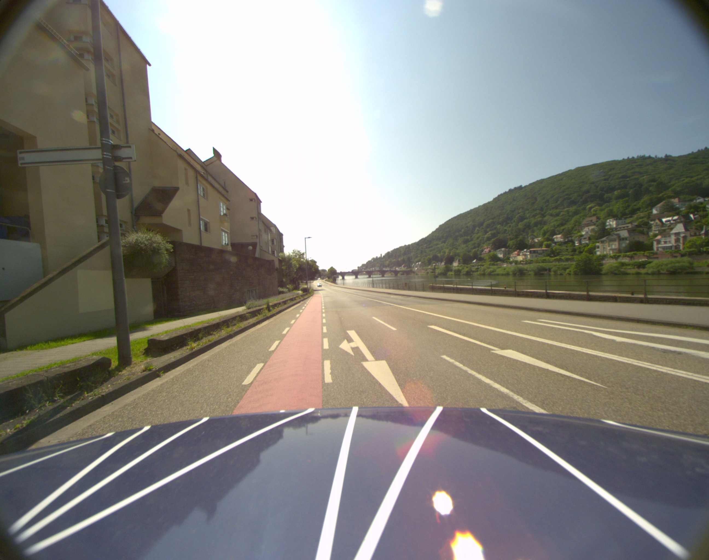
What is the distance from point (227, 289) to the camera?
16.2m

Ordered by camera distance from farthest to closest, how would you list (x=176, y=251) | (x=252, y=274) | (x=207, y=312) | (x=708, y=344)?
1. (x=252, y=274)
2. (x=207, y=312)
3. (x=176, y=251)
4. (x=708, y=344)

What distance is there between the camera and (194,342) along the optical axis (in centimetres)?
638

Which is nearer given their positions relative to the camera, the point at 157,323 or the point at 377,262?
the point at 157,323

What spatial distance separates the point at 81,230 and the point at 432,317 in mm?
13728

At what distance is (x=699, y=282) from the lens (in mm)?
9069

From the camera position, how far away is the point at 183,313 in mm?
12105

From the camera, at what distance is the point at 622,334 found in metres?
7.39

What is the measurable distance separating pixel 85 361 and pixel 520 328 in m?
11.8

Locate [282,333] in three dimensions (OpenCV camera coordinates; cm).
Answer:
(-252, 174, 855)

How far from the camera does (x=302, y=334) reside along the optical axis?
27.2 ft

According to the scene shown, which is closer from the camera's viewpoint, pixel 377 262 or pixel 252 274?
pixel 252 274

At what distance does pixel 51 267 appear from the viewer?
756 centimetres

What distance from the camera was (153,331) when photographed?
27.3 ft

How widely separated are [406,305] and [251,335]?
36.7 feet

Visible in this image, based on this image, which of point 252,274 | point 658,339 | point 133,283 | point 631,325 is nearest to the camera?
point 658,339

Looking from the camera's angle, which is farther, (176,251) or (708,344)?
(176,251)

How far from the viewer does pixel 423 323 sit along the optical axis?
9.82 metres

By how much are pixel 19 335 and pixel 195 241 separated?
1244 cm

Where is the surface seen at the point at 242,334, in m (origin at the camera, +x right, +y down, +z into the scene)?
(-3.70, 1.67, 8.15)

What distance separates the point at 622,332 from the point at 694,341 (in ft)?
4.53

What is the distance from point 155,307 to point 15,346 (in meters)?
5.34

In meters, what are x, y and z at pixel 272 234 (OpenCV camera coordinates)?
(-19.03, -10.99, 56.78)
